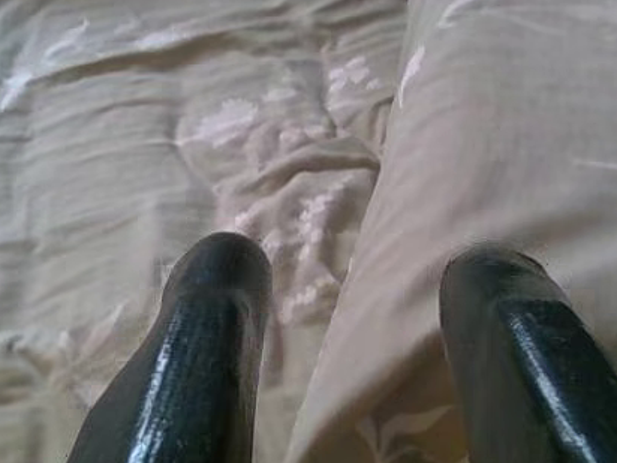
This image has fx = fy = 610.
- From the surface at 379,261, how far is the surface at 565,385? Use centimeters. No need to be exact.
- 25 cm
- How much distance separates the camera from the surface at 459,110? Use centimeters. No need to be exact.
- 37 cm
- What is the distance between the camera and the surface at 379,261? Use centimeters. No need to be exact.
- 31 cm
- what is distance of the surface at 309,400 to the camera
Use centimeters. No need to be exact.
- 29 cm
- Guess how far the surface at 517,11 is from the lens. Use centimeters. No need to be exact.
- 44 cm
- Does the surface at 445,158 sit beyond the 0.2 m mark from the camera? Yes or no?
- yes
